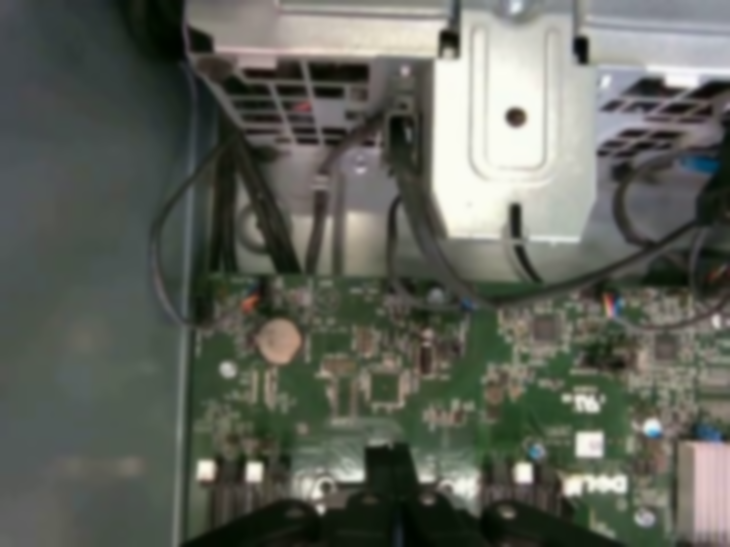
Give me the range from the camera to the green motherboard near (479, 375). 20.9 cm
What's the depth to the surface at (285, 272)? 21.8 cm
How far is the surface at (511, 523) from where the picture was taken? 10.0 cm
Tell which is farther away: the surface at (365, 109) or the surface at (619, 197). The surface at (619, 197)
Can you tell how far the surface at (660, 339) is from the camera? 21.0 cm
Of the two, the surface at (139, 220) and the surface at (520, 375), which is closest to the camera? The surface at (139, 220)
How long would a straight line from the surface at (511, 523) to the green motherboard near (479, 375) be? 11.2 cm
